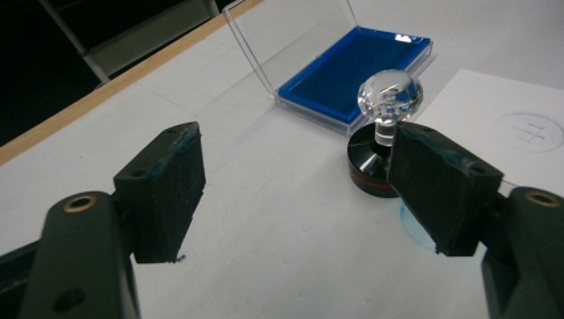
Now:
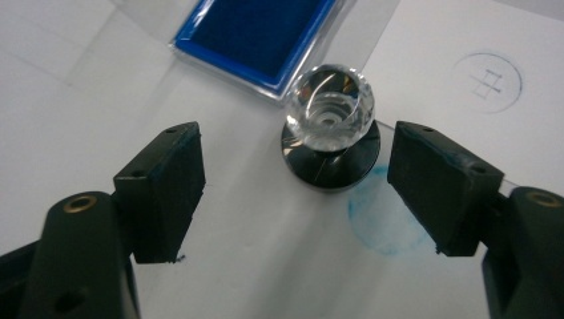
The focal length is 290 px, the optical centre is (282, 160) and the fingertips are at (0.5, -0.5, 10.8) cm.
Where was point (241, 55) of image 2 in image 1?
[325, 100]
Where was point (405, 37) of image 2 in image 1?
[454, 100]
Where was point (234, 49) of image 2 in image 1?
[320, 97]
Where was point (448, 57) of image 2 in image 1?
[492, 114]
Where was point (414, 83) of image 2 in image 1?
[462, 128]
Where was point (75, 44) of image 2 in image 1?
[208, 96]
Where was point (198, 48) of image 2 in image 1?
[294, 96]
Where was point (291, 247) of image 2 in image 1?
[343, 237]
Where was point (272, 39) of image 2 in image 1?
[349, 92]
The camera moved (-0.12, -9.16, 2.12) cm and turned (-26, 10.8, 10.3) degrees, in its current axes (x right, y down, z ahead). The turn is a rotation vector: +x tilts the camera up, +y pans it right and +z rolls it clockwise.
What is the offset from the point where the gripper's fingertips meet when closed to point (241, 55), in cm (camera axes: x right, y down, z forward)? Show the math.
In image 1: (325, 100)
Lens distortion: small
Without the rotation = (325, 100) rotated by (26, -10.8, -10.3) degrees = (245, -66)
Parallax in y = -66 − 55 = -121 px
Pixels from centre = -66 − 160 = -226 px
Depth = (focal length × move down − pixels from centre × move ahead) / parallax = (290 × (-9.16) − (-226) × 2.12) / (-121) = (-2656.4 − (-479.12)) / (-121) = -2177.28 / (-121) = 18.0 cm
Right of the camera = (x − centre x) × depth / focal length = (241 − 282) × 18.0 / 290 = -2.5 cm
Down from the camera = (y − centre y) × depth / focal length = (55 − 160) × 18.0 / 290 = -6.5 cm
Offset = (right, down, depth) − fingertips = (-2.5, -6.5, 18.0) − (0.5, -0.5, 10.8) = (-3.0, -6.0, 7.2) cm
If I closed now, would that point be between the fingertips? no
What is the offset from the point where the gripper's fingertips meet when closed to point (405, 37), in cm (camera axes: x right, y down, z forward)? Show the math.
In image 1: (454, 100)
Lens distortion: small
Without the rotation = (454, 100) rotated by (26, -10.8, -10.3) degrees = (391, -82)
Parallax in y = -82 − 37 = -119 px
Pixels from centre = -82 − 160 = -242 px
Depth = (focal length × move down − pixels from centre × move ahead) / parallax = (290 × (-9.16) − (-242) × 2.12) / (-119) = (-2656.4 − (-513.04)) / (-119) = -2143.36 / (-119) = 18.0 cm
Right of the camera = (x − centre x) × depth / focal length = (405 − 282) × 18.0 / 290 = 7.6 cm
Down from the camera = (y − centre y) × depth / focal length = (37 − 160) × 18.0 / 290 = -7.6 cm
Offset = (right, down, depth) − fingertips = (7.6, -7.6, 18.0) − (0.5, -0.5, 10.8) = (7.1, -7.1, 7.2) cm
If I closed now, would that point be between the fingertips? no
